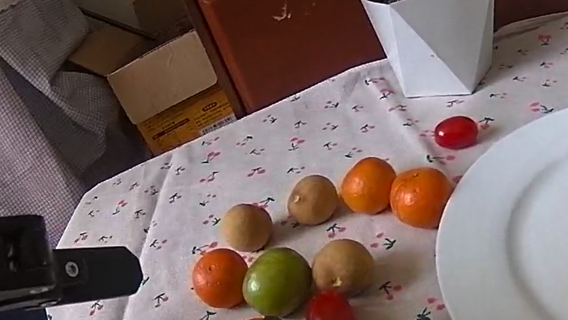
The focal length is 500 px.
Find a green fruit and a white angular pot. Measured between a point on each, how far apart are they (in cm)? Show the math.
Green fruit: at (278, 276), depth ≈ 21.7 cm
White angular pot: at (434, 35), depth ≈ 32.8 cm
Offset in the image plane ≈ 17.7 cm
Depth offset = 32.8 - 21.7 = 11.1 cm
Distance = sqrt(offset in the image plane^2 + depth offset^2) = sqrt(17.7^2 + 11.1^2) = 20.9 cm
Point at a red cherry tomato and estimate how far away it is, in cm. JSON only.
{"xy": [330, 318], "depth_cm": 19.8}
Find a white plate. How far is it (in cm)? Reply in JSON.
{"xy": [560, 258], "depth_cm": 19.8}
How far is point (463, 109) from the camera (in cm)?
33.6
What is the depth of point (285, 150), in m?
0.37
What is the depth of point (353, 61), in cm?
42.8
